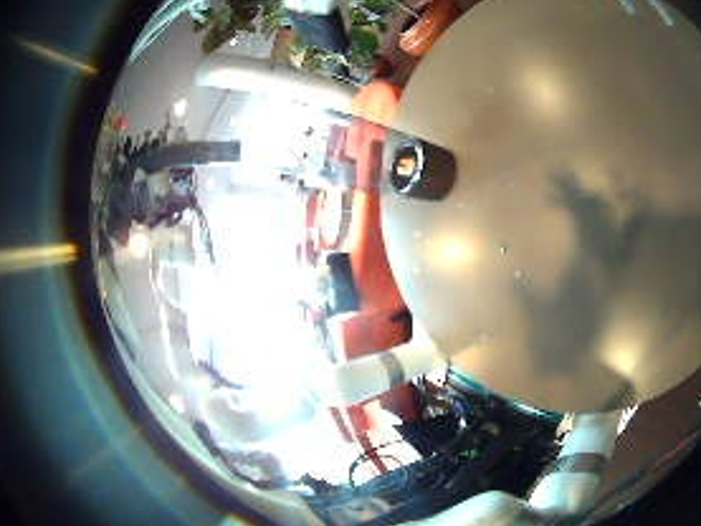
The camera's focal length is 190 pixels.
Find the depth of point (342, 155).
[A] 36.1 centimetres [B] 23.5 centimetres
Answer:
[B]
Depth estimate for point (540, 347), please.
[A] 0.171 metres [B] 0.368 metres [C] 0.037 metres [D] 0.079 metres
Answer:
[A]
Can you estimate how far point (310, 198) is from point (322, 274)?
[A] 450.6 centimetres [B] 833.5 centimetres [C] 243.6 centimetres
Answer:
[C]
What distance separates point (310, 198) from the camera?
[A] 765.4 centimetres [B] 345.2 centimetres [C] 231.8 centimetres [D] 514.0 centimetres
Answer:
[B]
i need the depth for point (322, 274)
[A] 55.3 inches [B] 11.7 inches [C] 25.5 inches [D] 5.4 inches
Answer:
[A]
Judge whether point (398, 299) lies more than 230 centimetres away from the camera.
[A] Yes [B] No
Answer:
[B]
